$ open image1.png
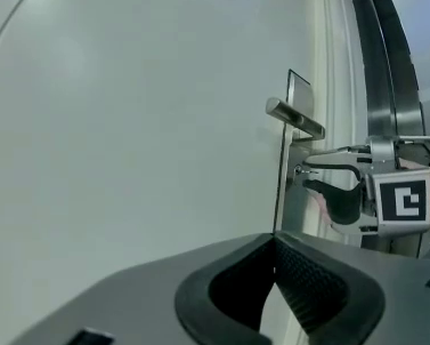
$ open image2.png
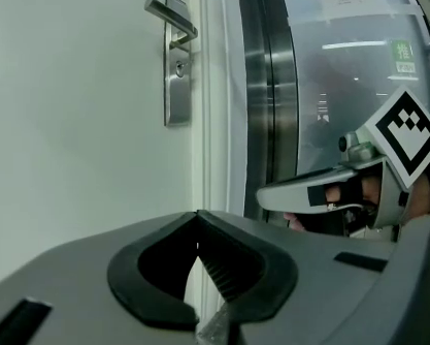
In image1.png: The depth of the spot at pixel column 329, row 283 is 0.06 metres.
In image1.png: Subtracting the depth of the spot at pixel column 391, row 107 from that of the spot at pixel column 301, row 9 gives -0.09 metres.
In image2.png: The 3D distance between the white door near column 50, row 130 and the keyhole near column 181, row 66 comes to 0.27 metres.
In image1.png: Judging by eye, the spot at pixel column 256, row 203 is 0.26 metres from the camera.
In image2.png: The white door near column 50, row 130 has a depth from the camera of 0.13 metres.
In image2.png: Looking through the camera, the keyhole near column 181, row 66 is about 0.27 metres away.
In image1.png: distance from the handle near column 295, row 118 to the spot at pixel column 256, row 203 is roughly 0.14 metres
